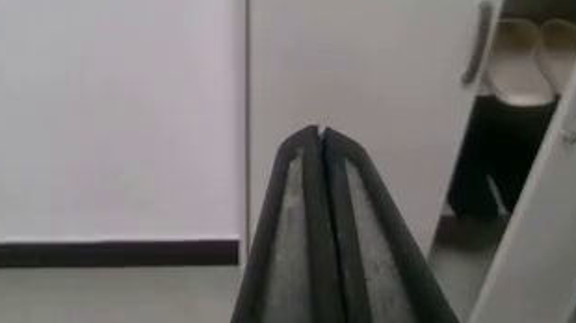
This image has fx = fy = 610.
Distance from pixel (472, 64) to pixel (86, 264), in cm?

I get 95.1 cm.

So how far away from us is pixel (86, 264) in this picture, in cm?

Its depth is about 130.0 cm.

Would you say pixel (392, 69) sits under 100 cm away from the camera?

Yes.

